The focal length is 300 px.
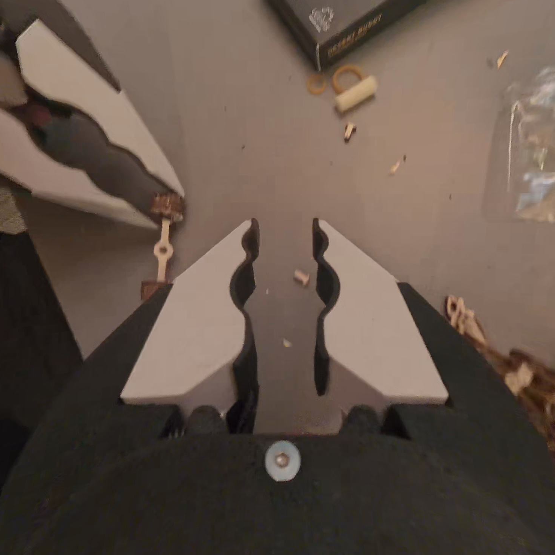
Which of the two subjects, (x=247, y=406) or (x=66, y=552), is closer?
(x=66, y=552)

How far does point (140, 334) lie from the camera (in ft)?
0.259

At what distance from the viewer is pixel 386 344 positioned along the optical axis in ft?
0.247

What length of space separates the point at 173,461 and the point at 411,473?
0.038 m

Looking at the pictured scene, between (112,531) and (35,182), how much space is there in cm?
16.8

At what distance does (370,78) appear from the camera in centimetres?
17.6

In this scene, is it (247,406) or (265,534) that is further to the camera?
(247,406)

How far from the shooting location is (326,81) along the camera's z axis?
192 millimetres

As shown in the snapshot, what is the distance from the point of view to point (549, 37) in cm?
16.2

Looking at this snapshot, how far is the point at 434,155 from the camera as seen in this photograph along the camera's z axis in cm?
17.3

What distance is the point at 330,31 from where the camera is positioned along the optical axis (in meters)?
0.169

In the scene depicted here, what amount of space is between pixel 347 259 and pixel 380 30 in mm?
180

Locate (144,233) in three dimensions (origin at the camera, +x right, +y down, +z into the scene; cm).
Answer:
(-9.2, -3.2, 21.2)

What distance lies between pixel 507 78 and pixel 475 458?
21.3cm

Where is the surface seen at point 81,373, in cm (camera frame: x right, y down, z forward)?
(-4.3, 2.0, 7.0)

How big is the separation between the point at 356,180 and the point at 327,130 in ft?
0.131

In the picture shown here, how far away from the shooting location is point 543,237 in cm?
15.7

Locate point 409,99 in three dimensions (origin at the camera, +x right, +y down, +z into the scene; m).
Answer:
(0.083, -0.113, 0.178)

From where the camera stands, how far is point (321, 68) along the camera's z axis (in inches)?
7.44

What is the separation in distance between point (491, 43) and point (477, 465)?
232 mm
